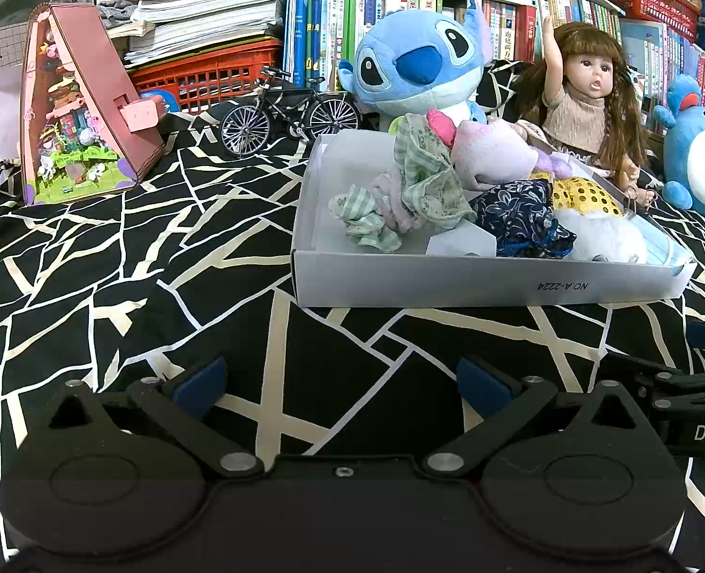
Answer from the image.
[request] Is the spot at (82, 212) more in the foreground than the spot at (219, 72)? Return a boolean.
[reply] true
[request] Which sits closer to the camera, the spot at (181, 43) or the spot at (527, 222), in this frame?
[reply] the spot at (527, 222)
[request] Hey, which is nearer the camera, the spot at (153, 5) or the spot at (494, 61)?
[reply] the spot at (153, 5)
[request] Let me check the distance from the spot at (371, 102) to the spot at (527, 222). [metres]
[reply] 0.238m
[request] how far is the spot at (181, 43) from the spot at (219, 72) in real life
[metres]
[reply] 0.067m
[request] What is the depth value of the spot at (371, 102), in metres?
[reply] 0.348m
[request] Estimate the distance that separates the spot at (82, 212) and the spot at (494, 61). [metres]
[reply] 0.544m
